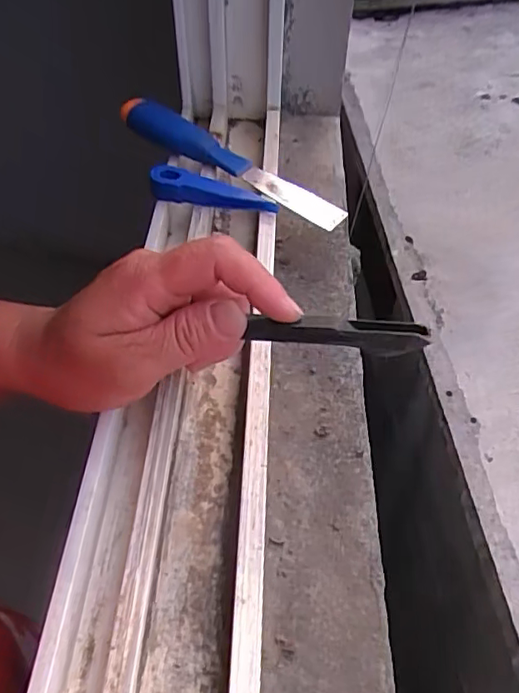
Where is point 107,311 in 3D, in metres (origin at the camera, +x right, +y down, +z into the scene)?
(-0.061, -0.014, 0.229)

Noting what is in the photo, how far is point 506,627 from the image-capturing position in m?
1.89

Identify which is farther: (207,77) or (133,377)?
(207,77)

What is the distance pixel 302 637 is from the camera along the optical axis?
235mm

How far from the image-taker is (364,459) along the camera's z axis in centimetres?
29.0

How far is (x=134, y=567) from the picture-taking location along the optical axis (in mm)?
222

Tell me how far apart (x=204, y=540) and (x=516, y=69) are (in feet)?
8.54

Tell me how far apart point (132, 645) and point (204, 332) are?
0.12m

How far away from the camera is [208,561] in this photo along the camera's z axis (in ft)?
0.81

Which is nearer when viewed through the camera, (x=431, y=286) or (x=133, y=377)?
(x=133, y=377)

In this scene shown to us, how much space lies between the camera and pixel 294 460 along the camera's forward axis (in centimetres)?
28.8

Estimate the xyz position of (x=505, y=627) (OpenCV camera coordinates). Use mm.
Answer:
(820, 938, 1893)

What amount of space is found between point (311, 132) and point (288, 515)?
353mm

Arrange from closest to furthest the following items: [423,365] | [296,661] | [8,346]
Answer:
[296,661], [8,346], [423,365]

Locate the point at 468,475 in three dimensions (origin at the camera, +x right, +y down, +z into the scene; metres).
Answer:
(0.815, 0.502, 2.218)

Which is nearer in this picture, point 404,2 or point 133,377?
point 133,377

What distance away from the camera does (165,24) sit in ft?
1.48

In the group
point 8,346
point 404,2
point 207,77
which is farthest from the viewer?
point 404,2

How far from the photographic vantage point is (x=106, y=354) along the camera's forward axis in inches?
9.08

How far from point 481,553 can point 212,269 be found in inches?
85.21

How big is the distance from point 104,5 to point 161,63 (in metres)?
0.07

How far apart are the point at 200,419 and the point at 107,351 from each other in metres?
0.08

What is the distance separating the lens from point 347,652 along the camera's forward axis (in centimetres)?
23.3
